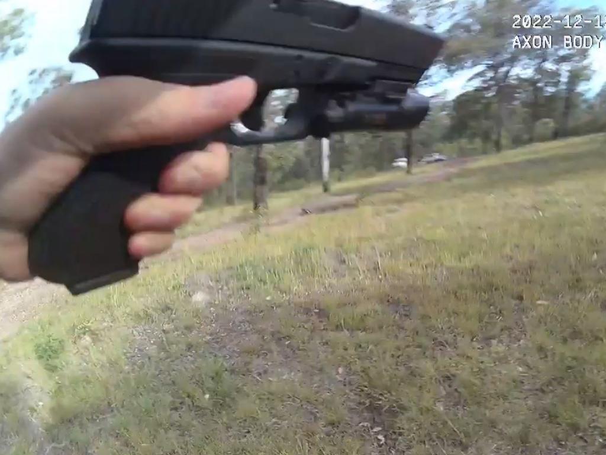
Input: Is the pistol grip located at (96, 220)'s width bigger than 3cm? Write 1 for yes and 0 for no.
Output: 1
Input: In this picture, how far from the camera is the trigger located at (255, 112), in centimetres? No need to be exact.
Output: The camera is 58cm from the trigger located at (255, 112).
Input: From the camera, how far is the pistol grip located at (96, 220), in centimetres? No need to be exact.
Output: Its depth is about 55cm.
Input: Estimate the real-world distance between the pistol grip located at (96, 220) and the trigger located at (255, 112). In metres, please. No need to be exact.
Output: Looks like 0.11m.
